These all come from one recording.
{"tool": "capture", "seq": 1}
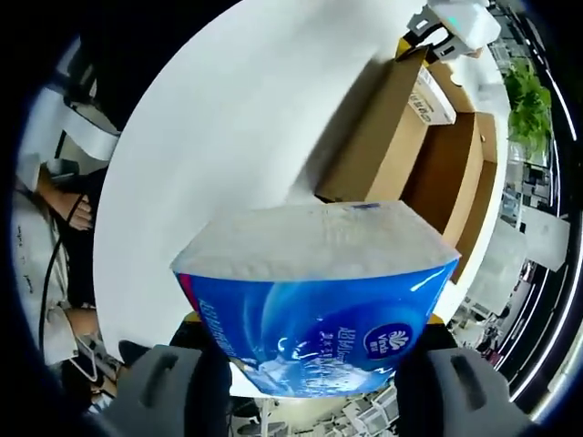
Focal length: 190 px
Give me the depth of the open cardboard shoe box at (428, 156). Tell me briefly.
About 0.271 meters.
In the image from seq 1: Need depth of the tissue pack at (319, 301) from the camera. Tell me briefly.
Close to 0.046 meters.
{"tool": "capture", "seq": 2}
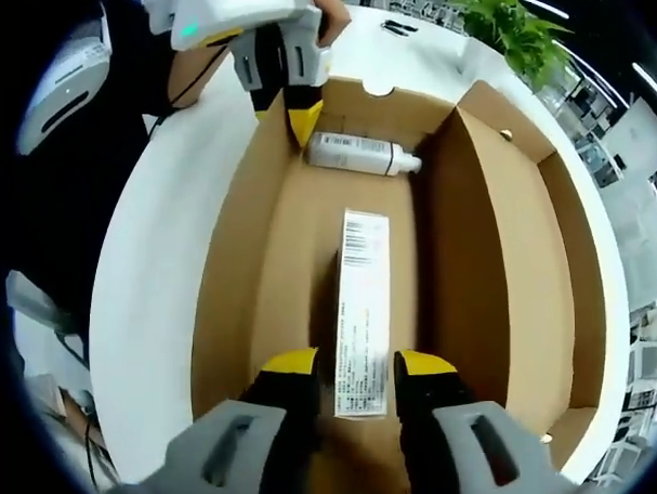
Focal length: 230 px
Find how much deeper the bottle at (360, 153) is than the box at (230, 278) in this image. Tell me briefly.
It's 0.082 meters deeper.
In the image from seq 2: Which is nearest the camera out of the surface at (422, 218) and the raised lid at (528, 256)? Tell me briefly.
The raised lid at (528, 256) sits closer.
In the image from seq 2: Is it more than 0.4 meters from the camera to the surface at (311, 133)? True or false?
false
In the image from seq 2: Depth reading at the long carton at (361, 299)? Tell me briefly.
Depth: 0.117 meters.
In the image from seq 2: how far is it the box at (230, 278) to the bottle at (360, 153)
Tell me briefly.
Around 0.158 meters, point to point.
